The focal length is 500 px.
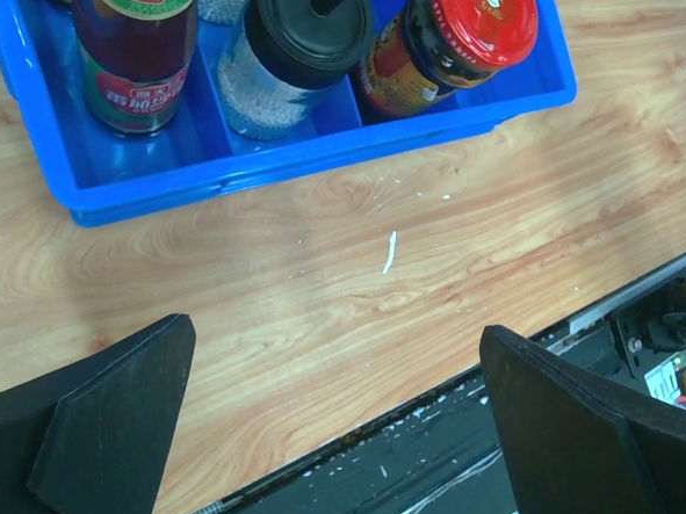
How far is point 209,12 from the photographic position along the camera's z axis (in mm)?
319

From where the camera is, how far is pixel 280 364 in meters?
0.336

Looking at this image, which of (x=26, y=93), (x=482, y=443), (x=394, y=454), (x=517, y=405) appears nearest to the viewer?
(x=517, y=405)

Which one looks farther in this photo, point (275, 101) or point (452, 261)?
point (452, 261)

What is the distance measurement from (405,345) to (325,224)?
0.110 meters

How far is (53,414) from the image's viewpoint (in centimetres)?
7.8

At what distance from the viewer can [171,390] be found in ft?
0.429

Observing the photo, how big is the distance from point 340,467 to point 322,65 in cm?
26.2

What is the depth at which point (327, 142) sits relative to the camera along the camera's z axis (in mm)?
269

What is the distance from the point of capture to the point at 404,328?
1.251 ft

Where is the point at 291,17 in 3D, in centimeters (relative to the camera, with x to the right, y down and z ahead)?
(-2.4, -11.1, 23.3)

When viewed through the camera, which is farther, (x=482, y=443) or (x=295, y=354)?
(x=482, y=443)

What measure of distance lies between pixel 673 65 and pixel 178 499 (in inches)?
25.85

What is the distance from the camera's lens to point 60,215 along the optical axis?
28.7 cm

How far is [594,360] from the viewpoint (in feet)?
1.543

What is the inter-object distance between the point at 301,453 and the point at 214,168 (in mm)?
203

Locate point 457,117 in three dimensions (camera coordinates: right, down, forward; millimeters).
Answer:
(71, -86, 311)

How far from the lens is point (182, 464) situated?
0.303 m

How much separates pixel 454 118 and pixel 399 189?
0.091 metres

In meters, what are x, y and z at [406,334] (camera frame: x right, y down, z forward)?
(0.048, 0.059, 0.382)

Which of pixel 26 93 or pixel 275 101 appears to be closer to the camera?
pixel 26 93

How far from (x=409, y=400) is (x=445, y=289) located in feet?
0.301

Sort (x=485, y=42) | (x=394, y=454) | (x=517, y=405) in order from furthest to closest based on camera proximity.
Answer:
1. (x=394, y=454)
2. (x=485, y=42)
3. (x=517, y=405)
